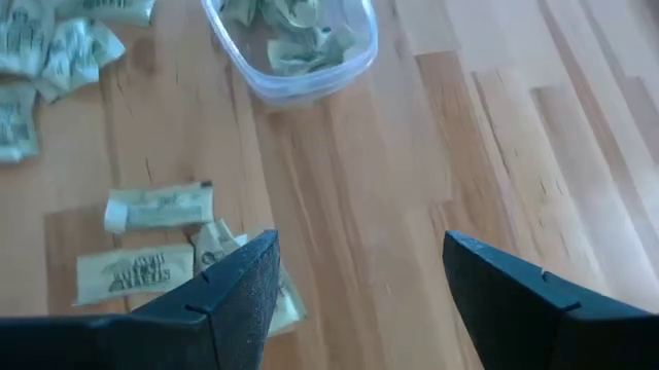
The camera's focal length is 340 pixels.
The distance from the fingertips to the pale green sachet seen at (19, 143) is 23 centimetres.
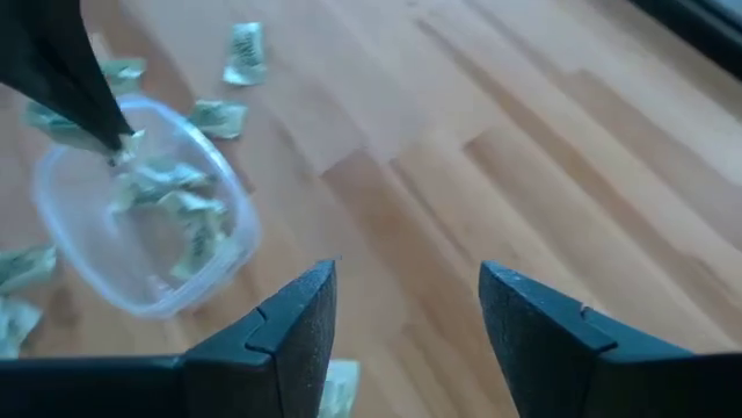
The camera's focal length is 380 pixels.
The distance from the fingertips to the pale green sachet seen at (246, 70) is 26 centimetres.
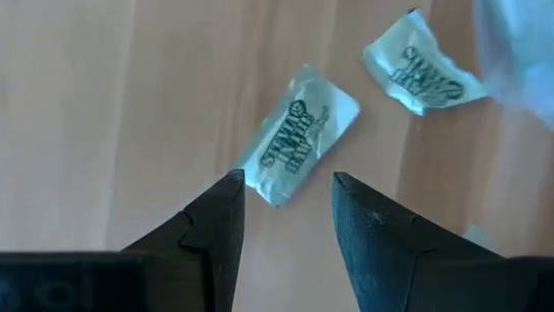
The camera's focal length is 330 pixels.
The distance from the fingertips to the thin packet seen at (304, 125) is 5 centimetres.
